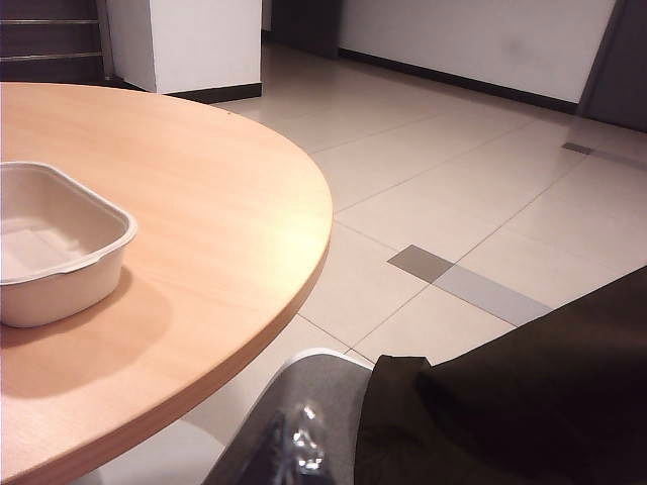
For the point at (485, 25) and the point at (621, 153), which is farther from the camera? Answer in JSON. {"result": "point at (485, 25)"}
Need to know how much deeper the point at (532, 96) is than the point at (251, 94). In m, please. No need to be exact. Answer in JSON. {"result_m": 0.6}
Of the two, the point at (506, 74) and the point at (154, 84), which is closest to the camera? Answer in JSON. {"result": "point at (154, 84)"}
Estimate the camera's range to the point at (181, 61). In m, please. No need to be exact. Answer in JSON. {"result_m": 3.2}
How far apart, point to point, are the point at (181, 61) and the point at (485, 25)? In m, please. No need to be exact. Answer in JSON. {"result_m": 2.8}
